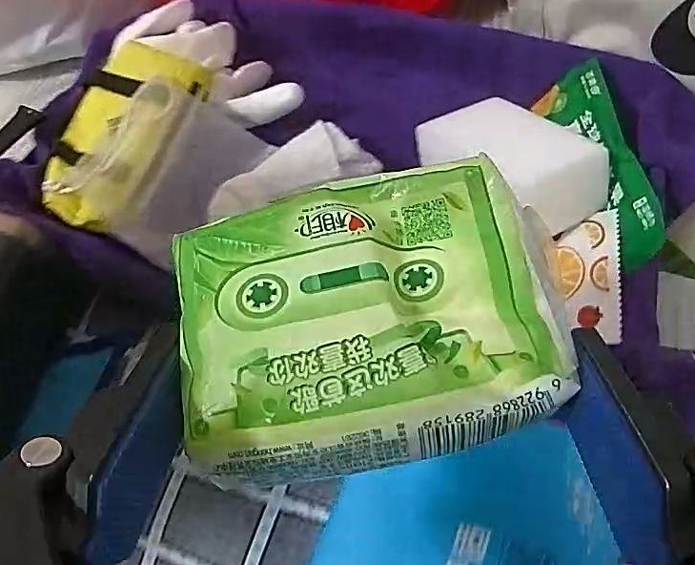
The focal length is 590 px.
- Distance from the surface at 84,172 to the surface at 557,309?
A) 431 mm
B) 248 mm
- B
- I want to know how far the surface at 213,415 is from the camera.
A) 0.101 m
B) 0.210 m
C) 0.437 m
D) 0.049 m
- A
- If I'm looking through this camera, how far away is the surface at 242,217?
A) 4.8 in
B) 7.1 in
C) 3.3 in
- A
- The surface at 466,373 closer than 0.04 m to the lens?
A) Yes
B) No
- B
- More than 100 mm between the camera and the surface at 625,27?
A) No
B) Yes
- B
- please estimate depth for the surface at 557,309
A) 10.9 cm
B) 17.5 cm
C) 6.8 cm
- A
